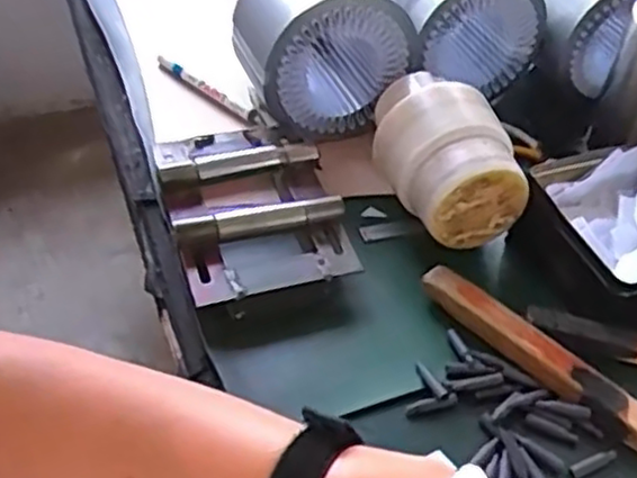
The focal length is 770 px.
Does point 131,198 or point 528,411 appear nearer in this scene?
point 528,411

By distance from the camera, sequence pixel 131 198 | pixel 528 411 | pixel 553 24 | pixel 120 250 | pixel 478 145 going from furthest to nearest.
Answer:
pixel 120 250, pixel 553 24, pixel 131 198, pixel 478 145, pixel 528 411

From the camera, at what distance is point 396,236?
2.257 feet

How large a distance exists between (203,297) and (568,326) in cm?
27.9

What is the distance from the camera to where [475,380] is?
56.8 centimetres

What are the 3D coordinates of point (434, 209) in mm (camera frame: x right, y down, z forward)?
(94, -23, 617)

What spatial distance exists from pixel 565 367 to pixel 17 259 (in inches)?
57.91

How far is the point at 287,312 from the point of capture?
23.98 inches

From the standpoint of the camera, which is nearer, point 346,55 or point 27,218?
point 346,55

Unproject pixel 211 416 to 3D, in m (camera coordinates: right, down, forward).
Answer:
(-0.048, 0.079, 0.353)

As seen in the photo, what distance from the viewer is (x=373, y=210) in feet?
2.307

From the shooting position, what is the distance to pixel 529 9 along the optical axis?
2.539 feet

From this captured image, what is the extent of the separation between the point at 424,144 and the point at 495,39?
0.753 ft

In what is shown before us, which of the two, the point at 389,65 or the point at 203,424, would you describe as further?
the point at 389,65

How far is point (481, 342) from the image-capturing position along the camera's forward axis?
587 mm

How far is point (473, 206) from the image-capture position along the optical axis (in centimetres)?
62.4

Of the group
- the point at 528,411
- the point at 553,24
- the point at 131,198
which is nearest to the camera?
the point at 528,411

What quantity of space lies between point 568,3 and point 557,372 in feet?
1.462

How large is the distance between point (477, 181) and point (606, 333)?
15.3 centimetres

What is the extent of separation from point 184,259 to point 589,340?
318 mm

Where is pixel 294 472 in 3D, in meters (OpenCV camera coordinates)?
(-0.010, 0.098, 0.329)

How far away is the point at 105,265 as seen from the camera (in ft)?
5.797

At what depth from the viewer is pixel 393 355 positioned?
1.966 ft
